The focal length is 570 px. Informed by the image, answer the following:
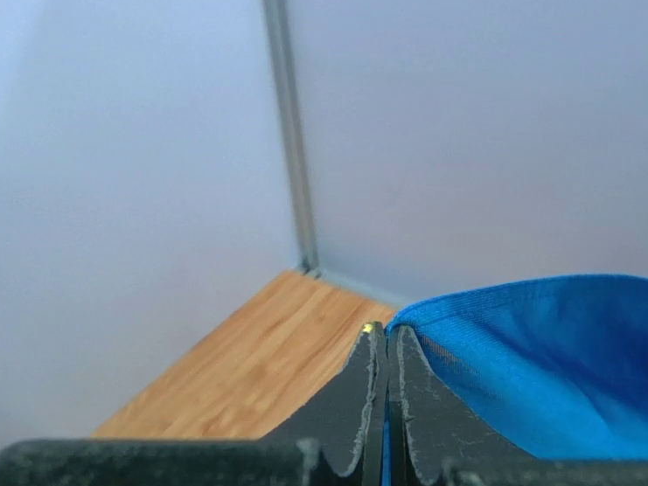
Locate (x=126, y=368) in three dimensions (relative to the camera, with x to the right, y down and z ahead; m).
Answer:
(-0.299, 0.193, 0.900)

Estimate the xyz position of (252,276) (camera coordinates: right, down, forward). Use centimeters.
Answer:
(-13.0, 6.4, 108.1)

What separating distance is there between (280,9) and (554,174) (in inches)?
19.74

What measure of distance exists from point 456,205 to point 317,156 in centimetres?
28.2

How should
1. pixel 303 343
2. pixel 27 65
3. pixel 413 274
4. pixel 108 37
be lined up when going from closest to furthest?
pixel 27 65, pixel 108 37, pixel 303 343, pixel 413 274

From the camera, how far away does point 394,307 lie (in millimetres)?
1100

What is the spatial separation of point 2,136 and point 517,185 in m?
0.664

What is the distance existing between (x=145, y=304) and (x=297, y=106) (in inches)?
16.63

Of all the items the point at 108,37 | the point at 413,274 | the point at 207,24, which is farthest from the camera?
the point at 413,274

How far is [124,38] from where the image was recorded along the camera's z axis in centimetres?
74.5

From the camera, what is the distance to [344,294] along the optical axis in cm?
105.1

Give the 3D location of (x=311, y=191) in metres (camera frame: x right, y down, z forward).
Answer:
(-0.020, -0.099, 1.122)

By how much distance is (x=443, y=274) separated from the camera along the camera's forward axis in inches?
40.26

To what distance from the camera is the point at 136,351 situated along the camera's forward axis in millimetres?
907

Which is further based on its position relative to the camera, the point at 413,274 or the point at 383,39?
the point at 413,274

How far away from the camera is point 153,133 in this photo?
2.686 feet

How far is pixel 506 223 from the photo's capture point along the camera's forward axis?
88.2cm

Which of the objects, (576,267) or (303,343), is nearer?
(576,267)

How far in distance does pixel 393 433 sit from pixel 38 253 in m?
0.746

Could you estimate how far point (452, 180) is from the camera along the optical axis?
2.969 ft

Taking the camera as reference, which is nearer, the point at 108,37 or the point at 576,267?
the point at 108,37

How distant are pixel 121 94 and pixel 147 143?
0.250 ft

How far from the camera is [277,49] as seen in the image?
3.133 ft
